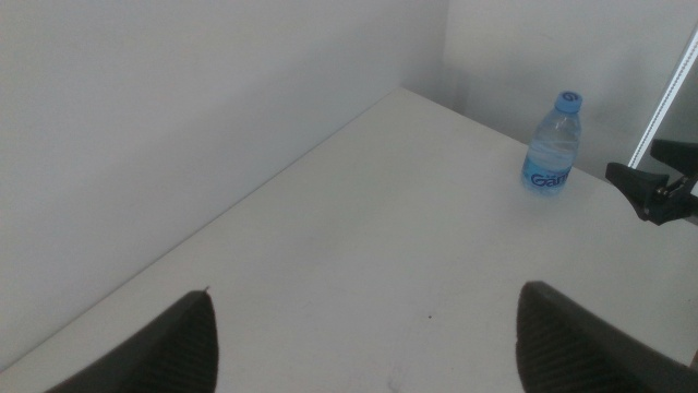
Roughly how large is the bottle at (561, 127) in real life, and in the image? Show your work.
Real span ≈ 15.5 cm
Endpoints: (536, 191), (575, 93)
Span in the image = sqrt((575 - 536)^2 + (191 - 93)^2) = 105 px
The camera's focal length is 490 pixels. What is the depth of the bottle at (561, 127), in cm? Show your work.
Distance from the camera = focal length * real span / span in the image = 490 * 15.5 / 105 = 72.3 cm
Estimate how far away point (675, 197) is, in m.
0.51
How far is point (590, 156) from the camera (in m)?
0.92
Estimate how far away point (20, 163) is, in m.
0.49
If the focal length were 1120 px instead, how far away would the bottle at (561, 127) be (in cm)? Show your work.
Distance from the camera = focal length * real span / span in the image = 1120 * 15.5 / 105 = 165.3 cm
